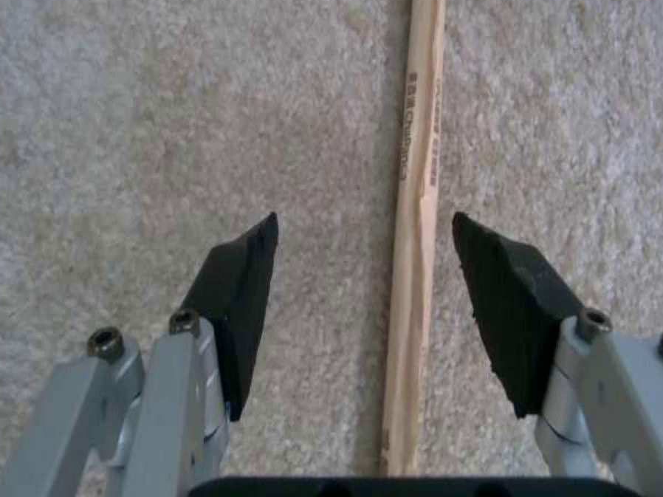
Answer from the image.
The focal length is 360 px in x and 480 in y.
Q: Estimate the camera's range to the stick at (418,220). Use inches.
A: 5.3in
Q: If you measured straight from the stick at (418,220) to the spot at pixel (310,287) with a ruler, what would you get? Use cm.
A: 4.5cm
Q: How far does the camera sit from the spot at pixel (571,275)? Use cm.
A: 15.4cm
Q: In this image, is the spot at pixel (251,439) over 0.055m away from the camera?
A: yes
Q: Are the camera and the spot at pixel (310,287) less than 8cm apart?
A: no
